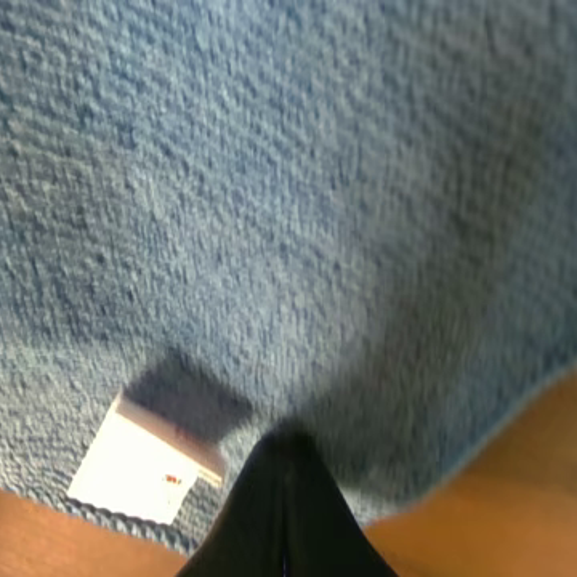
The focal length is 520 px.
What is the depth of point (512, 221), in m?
0.065
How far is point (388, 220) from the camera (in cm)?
6.8
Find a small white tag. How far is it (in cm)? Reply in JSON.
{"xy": [145, 462], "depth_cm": 9.9}
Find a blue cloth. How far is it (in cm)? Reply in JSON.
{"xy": [319, 213], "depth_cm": 6.9}
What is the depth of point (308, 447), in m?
0.087
